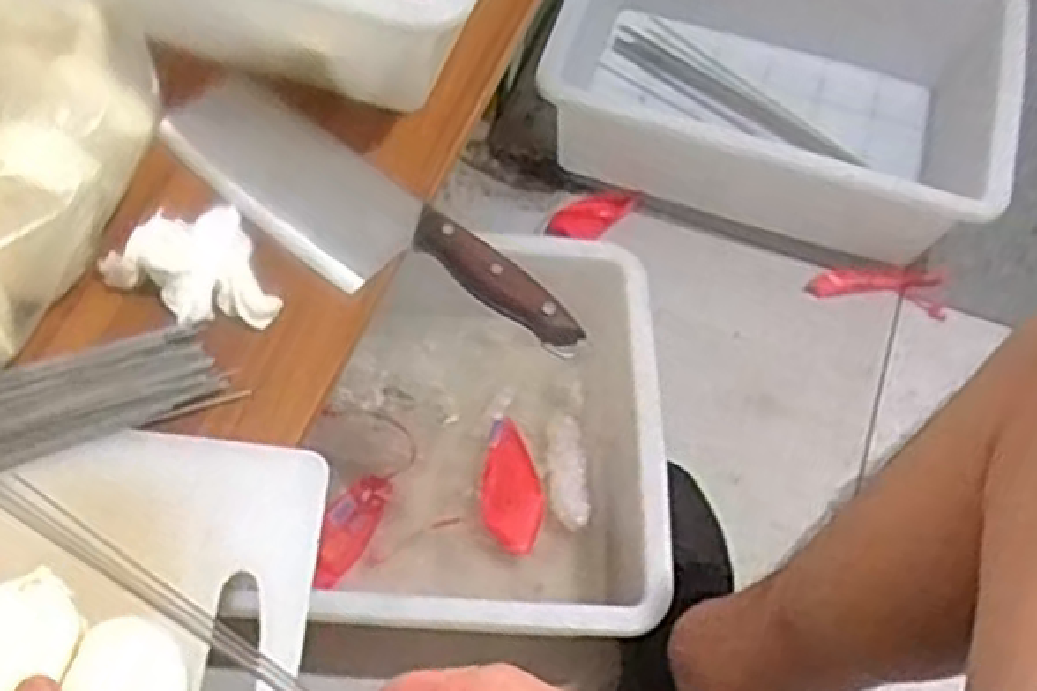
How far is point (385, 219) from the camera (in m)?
0.637
